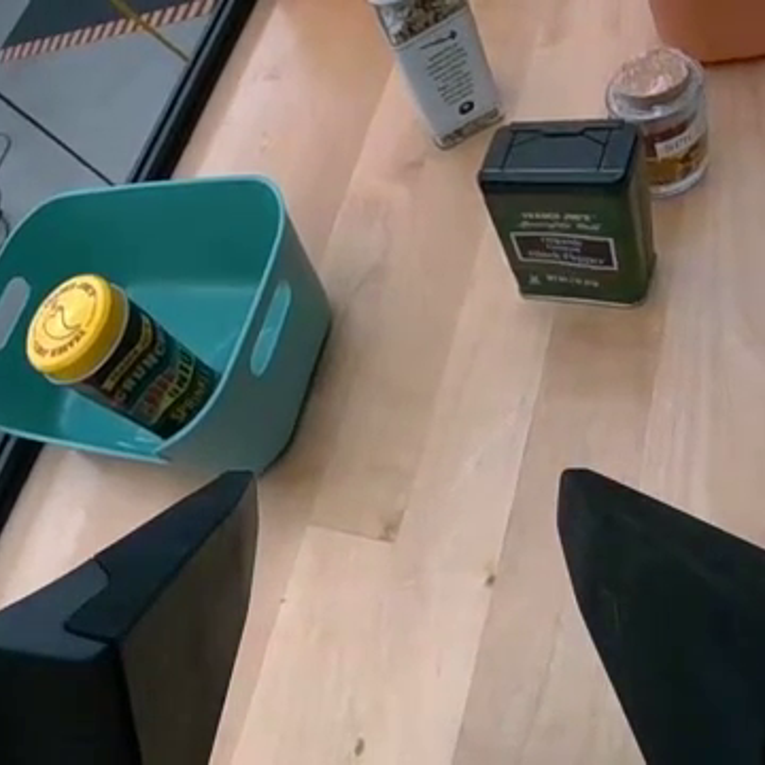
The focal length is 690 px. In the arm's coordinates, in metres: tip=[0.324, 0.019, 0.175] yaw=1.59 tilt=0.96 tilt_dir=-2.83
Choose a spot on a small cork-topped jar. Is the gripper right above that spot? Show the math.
Small cork-topped jar: pixel (655, 94)
Going straight down, the gripper lands at: (559, 679)
Error right in the picture ≈ 0.083 m
Error up in the picture ≈ 0.208 m
Picture right, in the arm's axes = (cos(yaw), sin(yaw)) = (cos(1.59), sin(1.59)) = (-0.019, 1.000)
Picture up, in the arm's axes = (-sin(yaw), cos(yaw)) = (-1.000, -0.019)
Move = error right · picture right + error up · picture up = 0.083 · (-0.019, 1.000) + 0.208 · (-1.000, -0.019) = (-0.210, 0.079) m
New position = tip + move = (0.324, 0.019) + (-0.210, 0.079) = (0.114, 0.098) m
Distance to move = √((-0.210)² + 0.079²) = 0.224 m
Lined up (within 0.02 m)? 0.224 ≥ 0.02, so no
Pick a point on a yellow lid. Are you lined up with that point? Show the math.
Yellow lid: pixel (83, 309)
Going straight down, the gripper lands at: (559, 679)
Error right in the picture ≈ -0.159 m
Error up in the picture ≈ 0.143 m
Picture right, in the arm's axes = (cos(yaw), sin(yaw)) = (cos(1.59), sin(1.59)) = (-0.019, 1.000)
Picture up, in the arm's axes = (-sin(yaw), cos(yaw)) = (-1.000, -0.019)
Move = error right · picture right + error up · picture up = -0.159 · (-0.019, 1.000) + 0.143 · (-1.000, -0.019) = (-0.140, -0.162) m
New position = tip + move = (0.324, 0.019) + (-0.140, -0.162) = (0.184, -0.143) m
Distance to move = √((-0.140)² + (-0.162)²) = 0.214 m
Lined up (within 0.02 m)? 0.214 ≥ 0.02, so no
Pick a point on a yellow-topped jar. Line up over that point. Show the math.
Yellow-topped jar: pixel (103, 349)
Going straight down, the gripper lands at: (559, 679)
Error right in the picture ≈ -0.154 m
Error up in the picture ≈ 0.127 m
Picture right, in the arm's axes = (cos(yaw), sin(yaw)) = (cos(1.59), sin(1.59)) = (-0.019, 1.000)
Picture up, in the arm's axes = (-sin(yaw), cos(yaw)) = (-1.000, -0.019)
Move = error right · picture right + error up · picture up = -0.154 · (-0.019, 1.000) + 0.127 · (-1.000, -0.019) = (-0.124, -0.156) m
New position = tip + move = (0.324, 0.019) + (-0.124, -0.156) = (0.200, -0.137) m
Distance to move = √((-0.124)² + (-0.156)²) = 0.199 m
Lined up before the move (within 0.02 m)? 0.199 ≥ 0.02, so no
